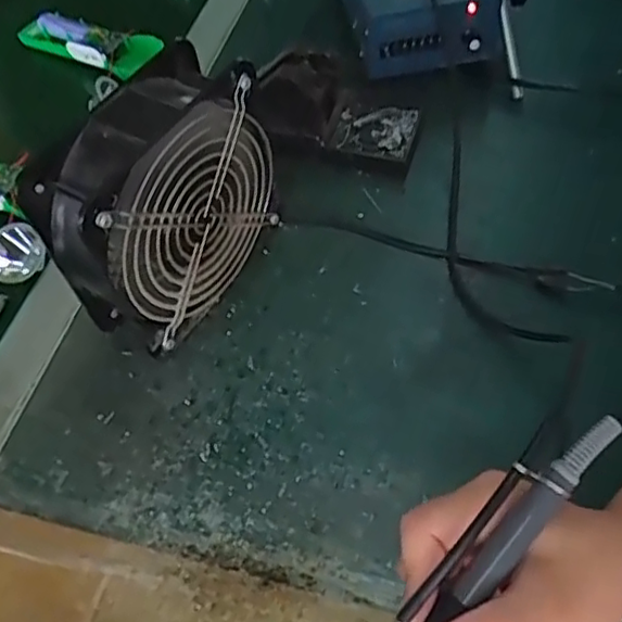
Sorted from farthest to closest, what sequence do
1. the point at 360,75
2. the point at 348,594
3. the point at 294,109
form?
the point at 360,75 → the point at 294,109 → the point at 348,594

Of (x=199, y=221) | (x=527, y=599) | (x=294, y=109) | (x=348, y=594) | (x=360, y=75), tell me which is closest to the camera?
(x=527, y=599)

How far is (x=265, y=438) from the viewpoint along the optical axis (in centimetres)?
41.9

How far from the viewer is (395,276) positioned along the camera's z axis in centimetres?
47.0

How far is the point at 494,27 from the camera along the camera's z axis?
436mm

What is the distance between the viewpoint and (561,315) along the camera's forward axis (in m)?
0.47

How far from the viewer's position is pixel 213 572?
374 millimetres

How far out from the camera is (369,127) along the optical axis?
19.94 inches

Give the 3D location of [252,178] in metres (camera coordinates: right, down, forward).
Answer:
(-0.036, -0.081, 0.423)

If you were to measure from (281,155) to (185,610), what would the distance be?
298 mm

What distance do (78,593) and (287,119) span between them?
1.065ft

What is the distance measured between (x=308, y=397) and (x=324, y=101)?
0.20 m

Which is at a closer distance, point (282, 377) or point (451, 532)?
point (451, 532)

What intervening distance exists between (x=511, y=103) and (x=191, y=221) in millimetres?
259

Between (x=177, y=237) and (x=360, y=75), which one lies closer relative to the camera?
(x=177, y=237)

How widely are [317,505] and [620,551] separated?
162 mm

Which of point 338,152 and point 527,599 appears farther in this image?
point 338,152

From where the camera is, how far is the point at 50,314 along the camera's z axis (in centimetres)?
45.9

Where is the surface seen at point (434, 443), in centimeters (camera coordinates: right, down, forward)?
(7.3, 7.8, 40.8)

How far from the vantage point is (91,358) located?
44.9cm

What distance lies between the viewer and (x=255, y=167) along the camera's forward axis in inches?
16.55

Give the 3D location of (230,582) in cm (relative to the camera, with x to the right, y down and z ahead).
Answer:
(-4.2, 14.2, 37.1)

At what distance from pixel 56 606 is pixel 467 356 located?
0.27m
